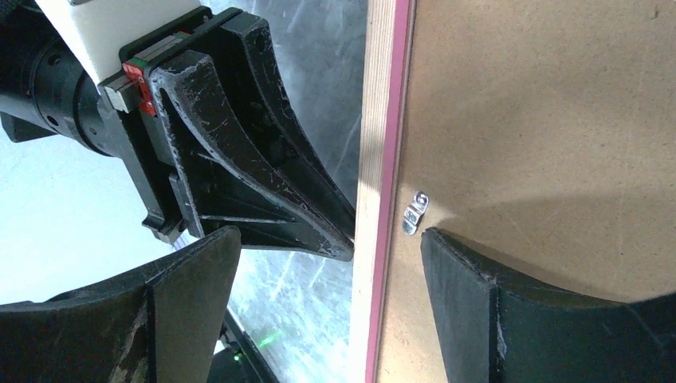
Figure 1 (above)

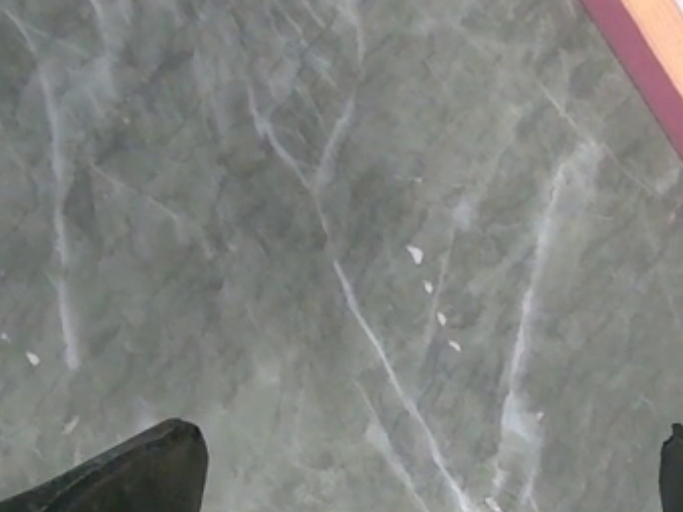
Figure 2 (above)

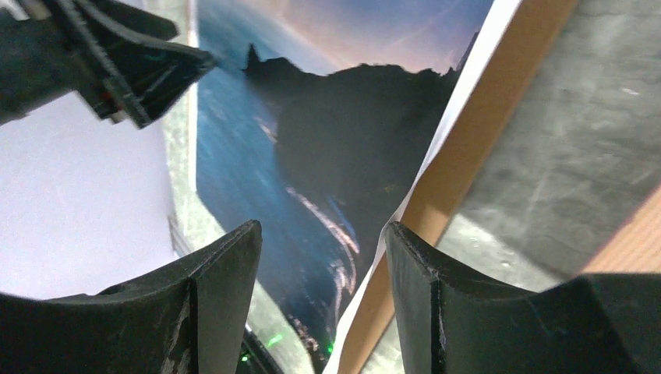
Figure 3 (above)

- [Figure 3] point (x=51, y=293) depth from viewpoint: 51.1 cm.
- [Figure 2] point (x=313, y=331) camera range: 25.8 cm.
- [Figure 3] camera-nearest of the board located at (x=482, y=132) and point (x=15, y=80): The board located at (x=482, y=132).
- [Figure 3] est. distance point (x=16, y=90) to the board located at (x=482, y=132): 26.4 cm.
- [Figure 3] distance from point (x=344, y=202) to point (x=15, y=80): 21.1 cm.
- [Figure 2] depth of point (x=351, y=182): 26.2 cm.
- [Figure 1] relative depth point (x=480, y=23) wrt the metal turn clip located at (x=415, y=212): -4.0 cm.
